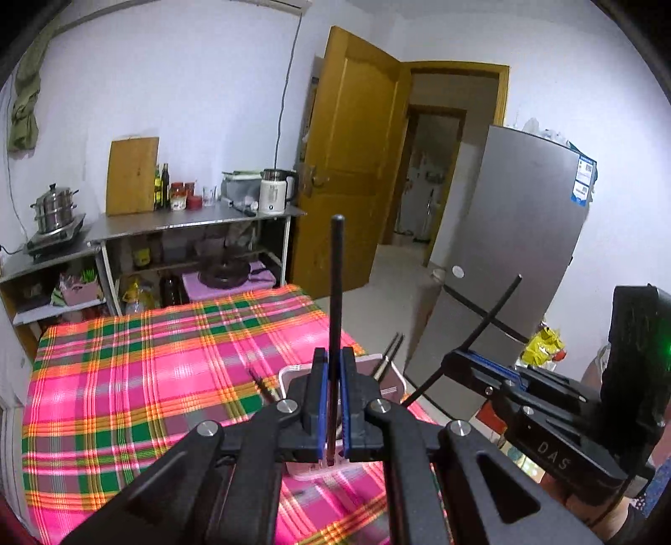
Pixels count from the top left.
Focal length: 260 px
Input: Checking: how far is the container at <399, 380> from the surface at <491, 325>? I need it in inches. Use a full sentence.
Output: Going straight from the container at <399, 380> to the surface at <491, 325> covers 34.2 in.
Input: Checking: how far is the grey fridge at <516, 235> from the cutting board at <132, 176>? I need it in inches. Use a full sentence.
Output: Going straight from the grey fridge at <516, 235> to the cutting board at <132, 176> covers 73.6 in.
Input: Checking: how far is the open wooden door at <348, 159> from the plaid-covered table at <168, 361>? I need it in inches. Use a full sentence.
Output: Going straight from the open wooden door at <348, 159> to the plaid-covered table at <168, 361> covers 60.8 in.
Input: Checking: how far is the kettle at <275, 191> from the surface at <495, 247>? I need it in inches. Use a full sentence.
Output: Going straight from the kettle at <275, 191> to the surface at <495, 247> covers 42.1 in.
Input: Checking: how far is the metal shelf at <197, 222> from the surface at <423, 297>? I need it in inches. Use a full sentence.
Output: Going straight from the metal shelf at <197, 222> to the surface at <423, 297> covers 78.4 in.
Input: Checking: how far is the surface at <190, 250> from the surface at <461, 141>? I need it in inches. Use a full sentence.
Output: Going straight from the surface at <190, 250> to the surface at <461, 141> covers 110.0 in.
